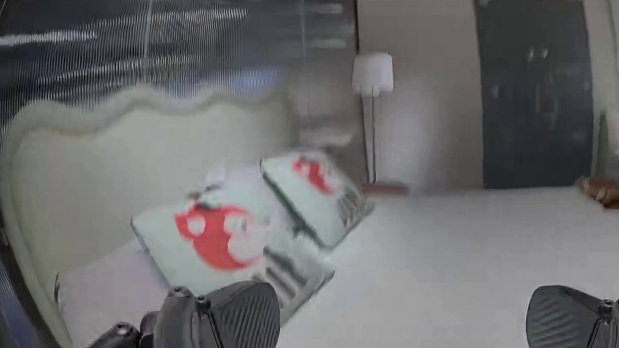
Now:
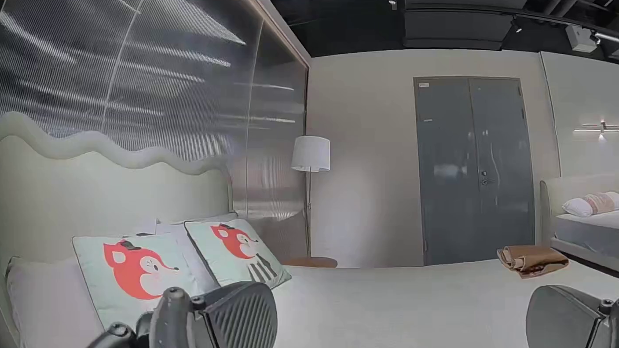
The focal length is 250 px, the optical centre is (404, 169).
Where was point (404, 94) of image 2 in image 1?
[462, 10]
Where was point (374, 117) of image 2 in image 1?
[432, 33]
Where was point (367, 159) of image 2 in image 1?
[427, 78]
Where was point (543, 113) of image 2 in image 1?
[606, 40]
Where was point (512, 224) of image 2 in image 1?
[571, 150]
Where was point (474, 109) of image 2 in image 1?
[538, 29]
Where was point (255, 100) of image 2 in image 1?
[307, 23]
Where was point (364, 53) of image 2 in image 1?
out of view
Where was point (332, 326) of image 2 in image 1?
[443, 259]
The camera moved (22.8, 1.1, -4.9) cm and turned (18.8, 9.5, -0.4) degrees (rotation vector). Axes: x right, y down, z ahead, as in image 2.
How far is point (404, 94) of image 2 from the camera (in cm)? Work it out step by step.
In image 1: (462, 10)
Lens distortion: too large to triangulate
Depth by eye ≈ 302.0 cm
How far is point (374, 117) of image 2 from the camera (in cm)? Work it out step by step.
In image 1: (432, 33)
Lens distortion: too large to triangulate
Depth by eye ≈ 299.3 cm
